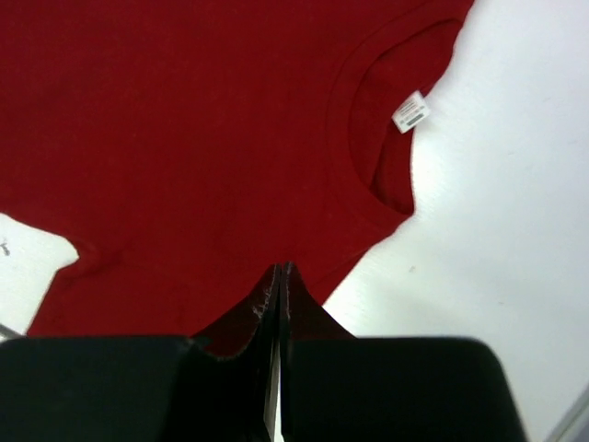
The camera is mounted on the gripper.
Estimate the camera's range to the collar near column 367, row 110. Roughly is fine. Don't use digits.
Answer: Two hundred ninety-four millimetres.
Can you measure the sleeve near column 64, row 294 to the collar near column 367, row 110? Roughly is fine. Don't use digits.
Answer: Three hundred sixteen millimetres.
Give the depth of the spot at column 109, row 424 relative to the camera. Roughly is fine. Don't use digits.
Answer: Twenty-nine millimetres.
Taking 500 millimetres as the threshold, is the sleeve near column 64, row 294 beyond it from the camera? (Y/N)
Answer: N.
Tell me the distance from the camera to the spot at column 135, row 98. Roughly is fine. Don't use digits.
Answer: Three hundred five millimetres.
